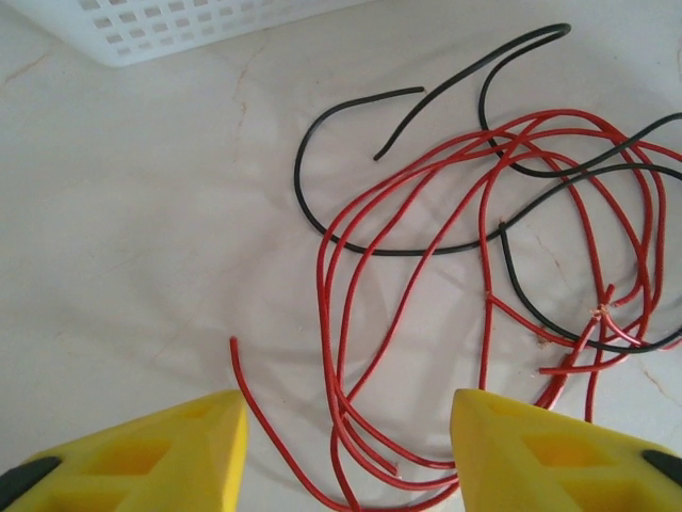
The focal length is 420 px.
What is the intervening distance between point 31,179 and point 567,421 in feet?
0.801

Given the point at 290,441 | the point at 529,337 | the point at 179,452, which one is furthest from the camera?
the point at 529,337

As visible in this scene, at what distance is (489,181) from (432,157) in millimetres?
33

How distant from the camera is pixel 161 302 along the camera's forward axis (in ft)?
0.655

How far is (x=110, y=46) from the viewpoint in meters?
0.195

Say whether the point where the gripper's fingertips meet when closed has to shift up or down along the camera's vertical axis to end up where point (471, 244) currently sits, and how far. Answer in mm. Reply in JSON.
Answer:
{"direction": "up", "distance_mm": 40}

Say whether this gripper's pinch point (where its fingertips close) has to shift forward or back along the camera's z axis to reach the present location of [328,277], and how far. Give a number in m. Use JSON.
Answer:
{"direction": "forward", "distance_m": 0.114}

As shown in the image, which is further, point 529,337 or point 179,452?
point 529,337

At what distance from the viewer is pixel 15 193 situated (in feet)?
0.668

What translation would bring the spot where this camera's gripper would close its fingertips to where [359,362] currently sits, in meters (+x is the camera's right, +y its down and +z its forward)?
(0.007, 0.017, 0.109)

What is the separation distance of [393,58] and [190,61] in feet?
0.373

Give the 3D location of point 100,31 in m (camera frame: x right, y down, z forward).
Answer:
(-0.105, -0.097, 0.180)

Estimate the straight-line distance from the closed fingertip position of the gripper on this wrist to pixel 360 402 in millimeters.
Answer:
111

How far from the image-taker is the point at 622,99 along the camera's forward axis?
0.250 metres

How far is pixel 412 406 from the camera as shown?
201mm

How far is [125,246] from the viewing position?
20.3cm

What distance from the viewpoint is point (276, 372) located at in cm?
19.8

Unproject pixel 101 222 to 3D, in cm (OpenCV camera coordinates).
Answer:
(-11.8, -1.6, 20.5)

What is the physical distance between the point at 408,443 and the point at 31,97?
0.844 feet

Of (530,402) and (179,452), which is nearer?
(179,452)

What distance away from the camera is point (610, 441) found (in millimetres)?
67

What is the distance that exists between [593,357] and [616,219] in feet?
0.260

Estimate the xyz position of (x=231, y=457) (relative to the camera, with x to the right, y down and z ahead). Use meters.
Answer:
(-0.022, 0.041, 0.084)

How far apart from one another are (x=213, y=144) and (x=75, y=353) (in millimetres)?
120

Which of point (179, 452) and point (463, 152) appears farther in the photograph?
point (463, 152)

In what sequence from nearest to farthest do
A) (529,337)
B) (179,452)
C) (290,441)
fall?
(179,452)
(290,441)
(529,337)

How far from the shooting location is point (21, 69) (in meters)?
0.217
